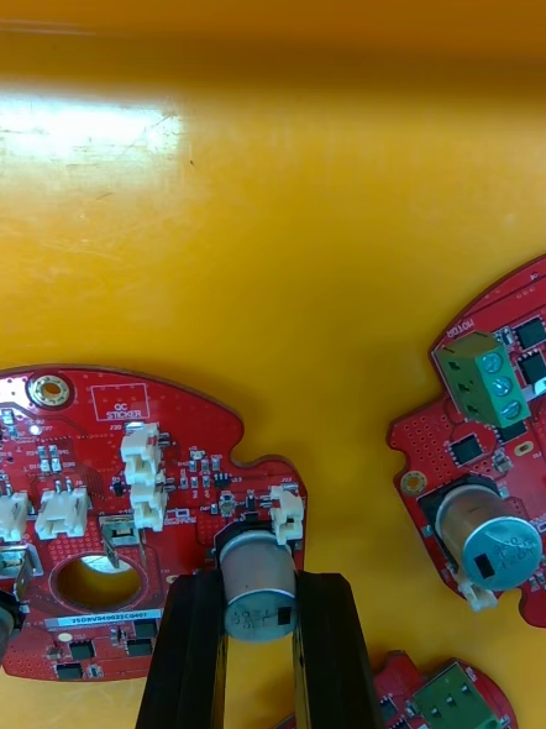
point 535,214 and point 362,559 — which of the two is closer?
point 535,214

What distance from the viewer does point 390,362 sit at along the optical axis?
0.342 feet

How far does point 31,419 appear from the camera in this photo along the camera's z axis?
9.6 cm

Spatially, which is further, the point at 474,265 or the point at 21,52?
the point at 474,265

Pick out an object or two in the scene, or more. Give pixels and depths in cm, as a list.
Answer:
- round red circuit board (103, 496): 10.4 cm

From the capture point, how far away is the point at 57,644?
11.6cm

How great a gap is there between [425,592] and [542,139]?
109 millimetres

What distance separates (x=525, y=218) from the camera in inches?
3.87

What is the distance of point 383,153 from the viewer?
91 millimetres

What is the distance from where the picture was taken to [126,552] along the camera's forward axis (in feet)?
0.359

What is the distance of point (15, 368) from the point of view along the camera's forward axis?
95mm

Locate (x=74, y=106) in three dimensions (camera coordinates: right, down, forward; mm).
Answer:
(-34, -45, 82)

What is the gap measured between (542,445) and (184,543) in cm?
8.3

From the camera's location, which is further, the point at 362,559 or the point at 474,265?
the point at 362,559

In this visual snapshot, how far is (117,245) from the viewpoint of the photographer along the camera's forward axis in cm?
9.0

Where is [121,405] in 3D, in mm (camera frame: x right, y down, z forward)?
(-31, 8, 98)

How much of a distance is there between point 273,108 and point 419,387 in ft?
0.209
